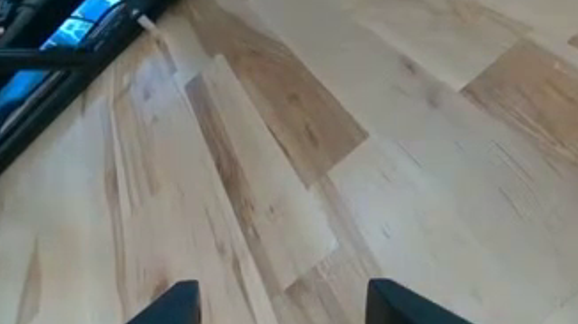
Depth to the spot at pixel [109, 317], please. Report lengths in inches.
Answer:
13.8 in
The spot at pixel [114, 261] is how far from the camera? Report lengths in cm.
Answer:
39.0 cm
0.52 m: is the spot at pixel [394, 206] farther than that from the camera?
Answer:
nope
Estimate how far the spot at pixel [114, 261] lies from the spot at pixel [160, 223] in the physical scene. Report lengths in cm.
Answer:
4.4 cm
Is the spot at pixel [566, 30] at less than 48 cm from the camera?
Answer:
yep
